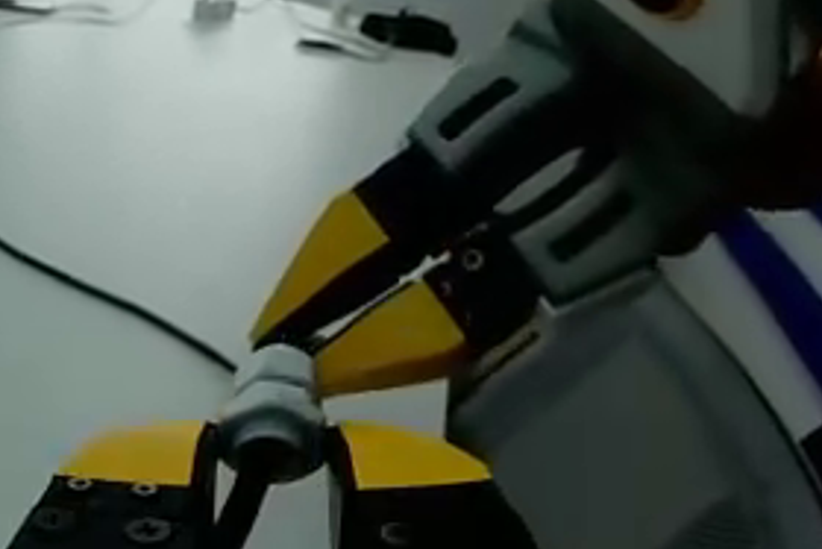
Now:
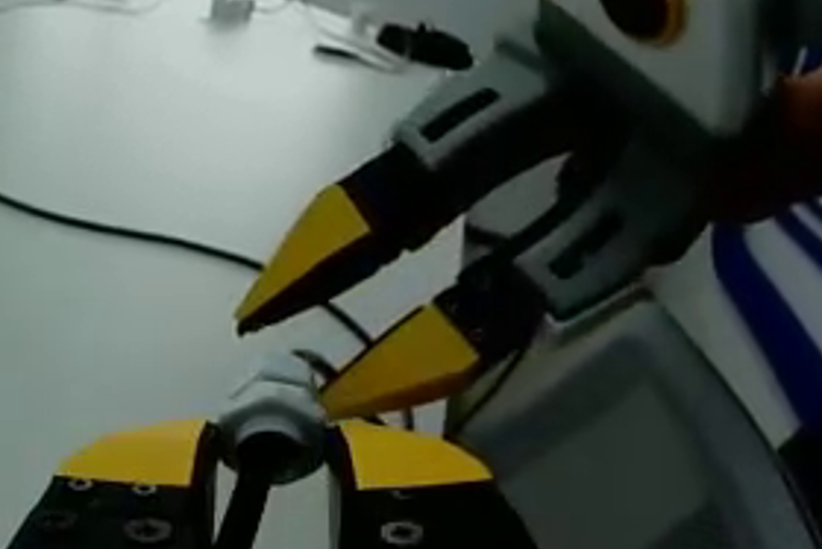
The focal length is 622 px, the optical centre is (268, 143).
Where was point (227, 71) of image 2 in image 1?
[214, 73]
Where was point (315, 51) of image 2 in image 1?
[299, 45]
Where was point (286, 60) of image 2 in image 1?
[270, 57]
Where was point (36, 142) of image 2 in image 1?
[34, 158]
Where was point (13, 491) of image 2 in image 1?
[41, 488]
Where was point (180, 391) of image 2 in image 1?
[191, 383]
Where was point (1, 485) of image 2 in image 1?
[29, 484]
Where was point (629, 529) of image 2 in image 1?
[627, 479]
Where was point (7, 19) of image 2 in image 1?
out of view
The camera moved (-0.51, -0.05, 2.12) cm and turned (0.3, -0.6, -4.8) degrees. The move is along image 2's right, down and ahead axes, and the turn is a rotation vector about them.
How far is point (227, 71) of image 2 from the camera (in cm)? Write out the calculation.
Same point in image 1: (214, 73)
Lens distortion: small
Corrected for the turn = (214, 73) rotated by (-0.3, 0.6, 4.8) degrees = (226, 72)
Shift in x = 226 - 227 = -1 px, too small to triangulate
Depth by eye ≈ 105.3 cm
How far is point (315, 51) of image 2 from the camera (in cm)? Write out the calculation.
Same point in image 1: (299, 45)
Lens distortion: small
Corrected for the turn = (299, 45) rotated by (-0.3, 0.6, 4.8) degrees = (313, 51)
Shift in x = 313 - 315 = -2 px, too small to triangulate
Depth by eye ≈ 140.4 cm
